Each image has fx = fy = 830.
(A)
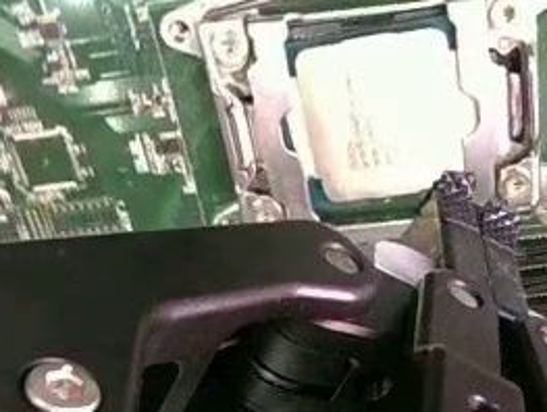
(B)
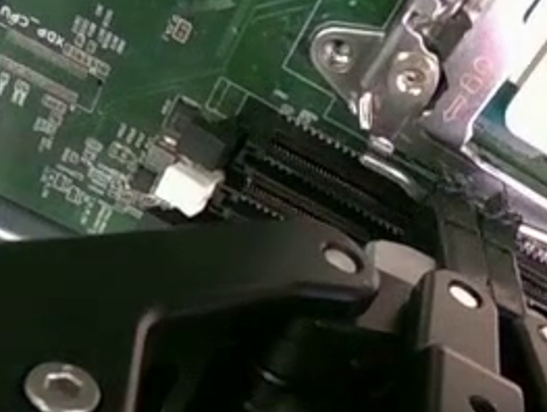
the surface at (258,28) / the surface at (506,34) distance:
0.04 m
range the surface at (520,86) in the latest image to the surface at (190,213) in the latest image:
0.06 m
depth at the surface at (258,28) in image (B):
0.15 m
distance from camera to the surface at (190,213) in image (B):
0.15 m
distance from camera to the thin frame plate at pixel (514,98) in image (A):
0.21 m
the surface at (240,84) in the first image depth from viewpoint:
0.22 m
